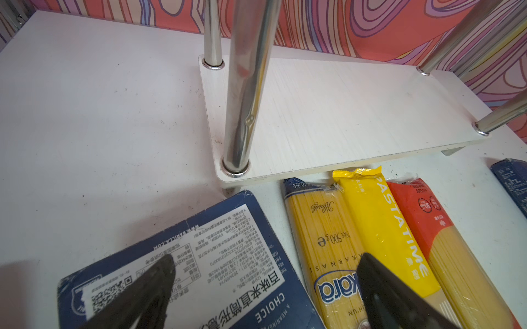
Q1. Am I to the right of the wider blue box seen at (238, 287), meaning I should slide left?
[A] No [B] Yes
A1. [B] Yes

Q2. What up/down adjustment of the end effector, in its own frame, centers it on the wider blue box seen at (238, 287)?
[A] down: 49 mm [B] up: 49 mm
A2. [A] down: 49 mm

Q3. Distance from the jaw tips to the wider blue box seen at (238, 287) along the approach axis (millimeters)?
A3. 19 mm.

